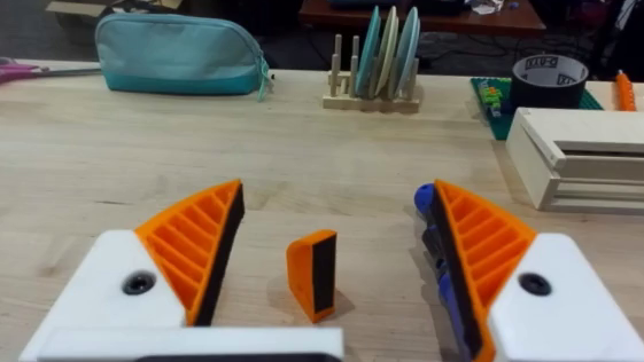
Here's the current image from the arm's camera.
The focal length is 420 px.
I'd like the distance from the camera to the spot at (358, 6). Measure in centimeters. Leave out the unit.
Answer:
121.6
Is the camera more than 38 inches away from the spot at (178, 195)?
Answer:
no
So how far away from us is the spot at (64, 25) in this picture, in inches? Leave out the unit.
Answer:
126.1
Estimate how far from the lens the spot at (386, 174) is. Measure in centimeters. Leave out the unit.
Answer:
45.9
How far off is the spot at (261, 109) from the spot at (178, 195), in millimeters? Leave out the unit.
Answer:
187
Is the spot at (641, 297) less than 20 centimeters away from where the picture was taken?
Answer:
no
